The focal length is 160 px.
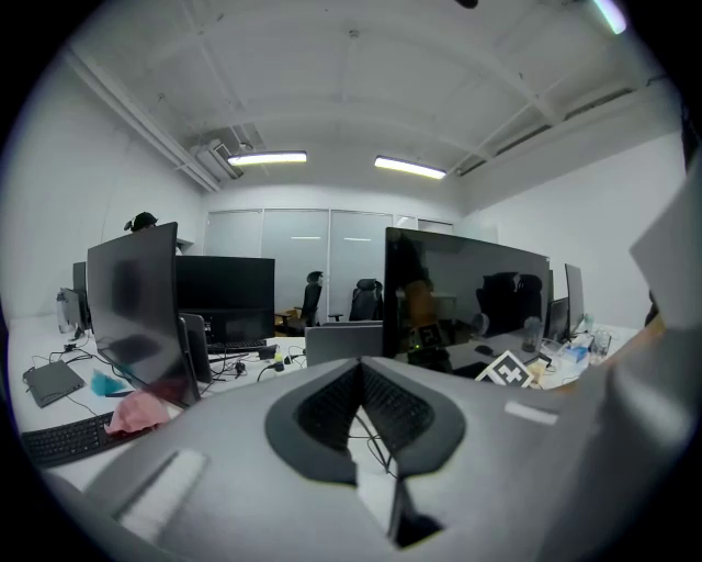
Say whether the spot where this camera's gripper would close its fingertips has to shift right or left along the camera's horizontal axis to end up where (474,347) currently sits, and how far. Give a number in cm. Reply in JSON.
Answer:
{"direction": "right", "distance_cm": 26.4}

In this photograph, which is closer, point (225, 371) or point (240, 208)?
point (225, 371)

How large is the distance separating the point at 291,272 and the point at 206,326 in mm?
2177

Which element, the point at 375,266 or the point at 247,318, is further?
the point at 375,266

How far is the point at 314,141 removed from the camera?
8.149 ft

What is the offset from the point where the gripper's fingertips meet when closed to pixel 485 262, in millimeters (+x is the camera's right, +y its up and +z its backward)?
(282, 88, -201)

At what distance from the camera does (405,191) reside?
296.5cm

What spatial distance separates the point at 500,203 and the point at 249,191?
451.8 centimetres

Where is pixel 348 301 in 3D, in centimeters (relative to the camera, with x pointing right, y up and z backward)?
(-11.1, -38.9, -278.0)

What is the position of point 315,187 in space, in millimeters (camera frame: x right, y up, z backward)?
(-708, 1640, -2700)

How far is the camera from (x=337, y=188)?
2.760 m

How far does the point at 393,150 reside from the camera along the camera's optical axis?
2735mm

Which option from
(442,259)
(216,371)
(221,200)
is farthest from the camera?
(221,200)

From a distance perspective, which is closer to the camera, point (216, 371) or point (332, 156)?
point (216, 371)

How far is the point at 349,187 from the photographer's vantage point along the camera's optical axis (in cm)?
279.2

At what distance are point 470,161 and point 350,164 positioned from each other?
2541 mm

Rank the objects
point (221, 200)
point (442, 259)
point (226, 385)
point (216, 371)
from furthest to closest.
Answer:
point (221, 200), point (216, 371), point (226, 385), point (442, 259)

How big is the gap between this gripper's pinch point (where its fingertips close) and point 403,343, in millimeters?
203

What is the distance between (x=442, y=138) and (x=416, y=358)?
3.250 m

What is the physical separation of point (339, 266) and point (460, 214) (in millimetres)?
2885

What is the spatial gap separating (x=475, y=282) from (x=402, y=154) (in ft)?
11.817

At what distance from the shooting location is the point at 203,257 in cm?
54.0

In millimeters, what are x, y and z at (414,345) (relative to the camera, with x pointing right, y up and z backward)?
(111, -126, -289)

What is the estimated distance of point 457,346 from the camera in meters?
0.305

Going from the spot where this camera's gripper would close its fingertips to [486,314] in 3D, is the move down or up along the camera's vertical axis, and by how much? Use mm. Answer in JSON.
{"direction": "down", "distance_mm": 29}

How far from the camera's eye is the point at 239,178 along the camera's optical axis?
2.483m

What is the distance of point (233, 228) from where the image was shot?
97.68 inches
